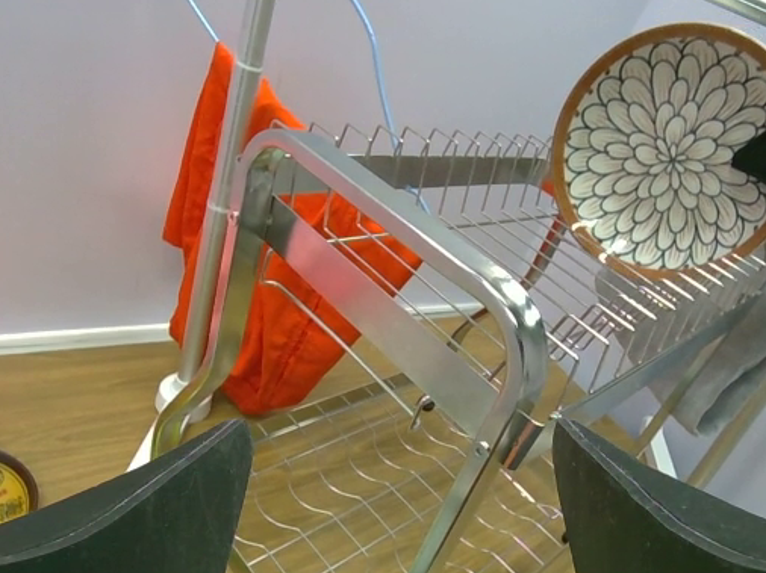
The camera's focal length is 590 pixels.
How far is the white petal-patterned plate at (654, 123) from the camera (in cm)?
45.7
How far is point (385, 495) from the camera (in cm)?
67.3
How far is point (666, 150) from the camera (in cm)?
50.1
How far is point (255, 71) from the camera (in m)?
0.463
